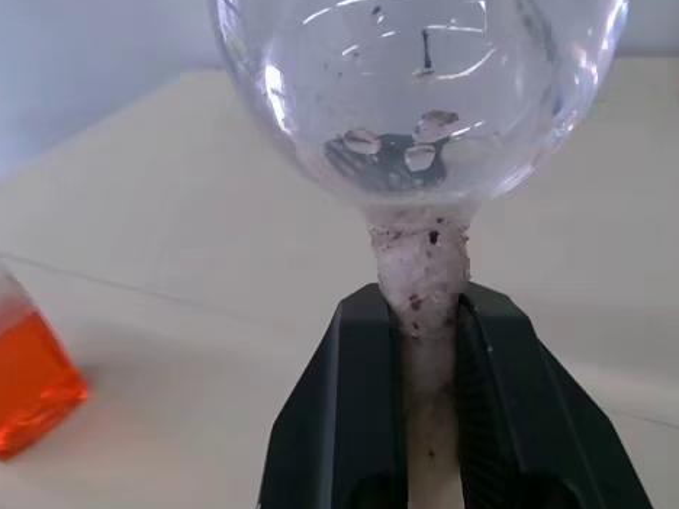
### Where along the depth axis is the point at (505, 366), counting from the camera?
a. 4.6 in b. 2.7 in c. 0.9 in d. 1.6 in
b

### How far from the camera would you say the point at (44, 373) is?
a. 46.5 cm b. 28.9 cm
b

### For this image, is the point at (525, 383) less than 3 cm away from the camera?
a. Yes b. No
b

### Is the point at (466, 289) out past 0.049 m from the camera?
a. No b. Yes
b

